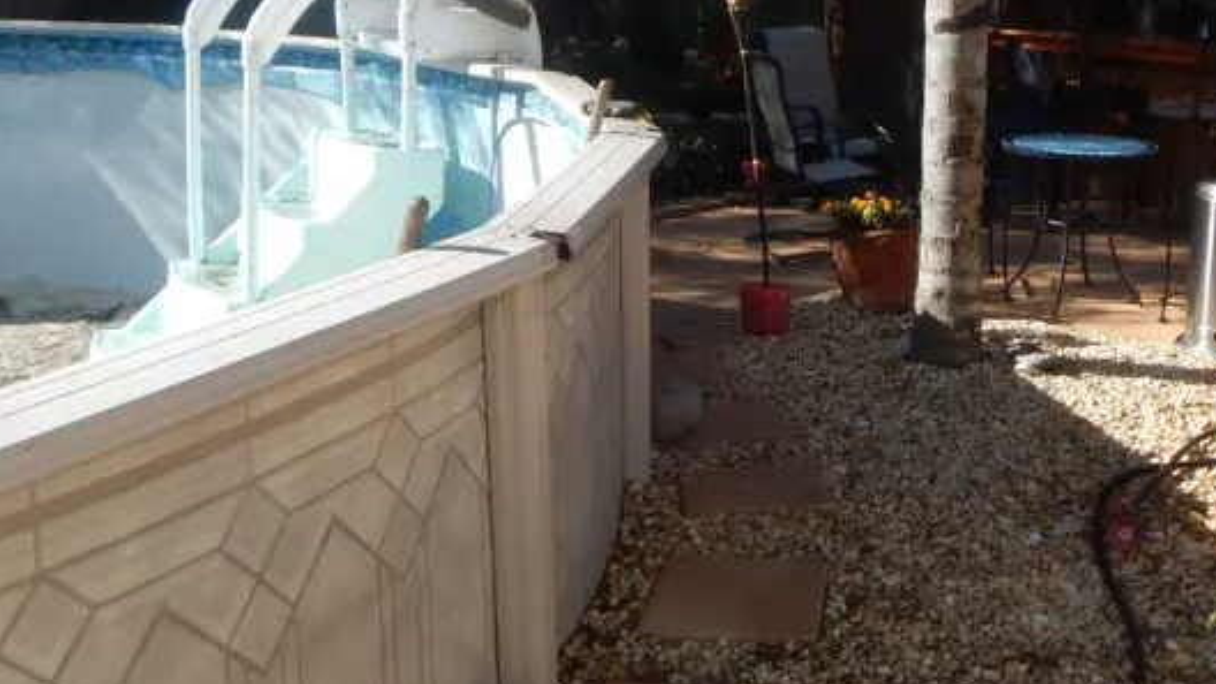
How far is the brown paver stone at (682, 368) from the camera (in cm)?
564.1
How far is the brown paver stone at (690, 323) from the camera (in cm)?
636.7
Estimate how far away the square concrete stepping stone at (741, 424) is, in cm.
503.9
